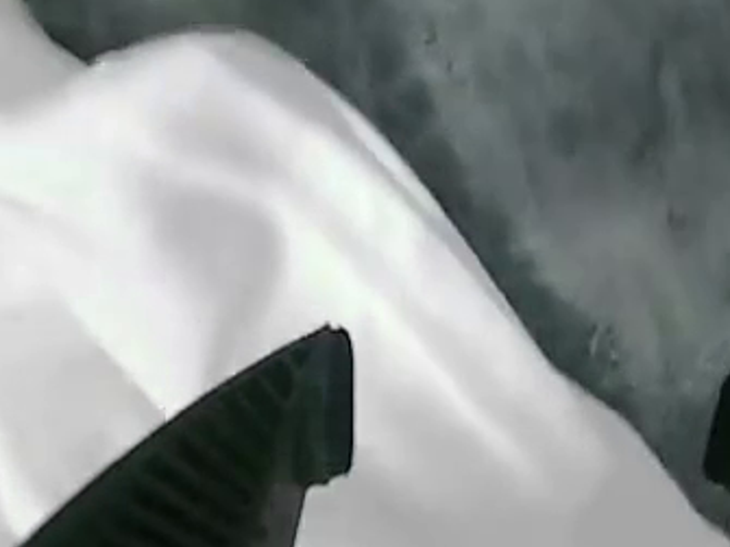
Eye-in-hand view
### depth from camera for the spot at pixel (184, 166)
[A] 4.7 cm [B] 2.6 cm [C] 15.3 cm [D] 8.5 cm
C

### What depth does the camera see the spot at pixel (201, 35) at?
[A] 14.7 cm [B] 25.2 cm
A

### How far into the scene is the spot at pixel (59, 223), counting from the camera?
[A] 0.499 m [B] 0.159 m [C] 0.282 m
B

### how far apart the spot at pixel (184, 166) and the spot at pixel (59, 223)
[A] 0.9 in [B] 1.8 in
A

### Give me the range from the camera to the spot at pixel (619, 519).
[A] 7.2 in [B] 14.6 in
A

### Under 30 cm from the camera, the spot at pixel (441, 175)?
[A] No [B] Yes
B

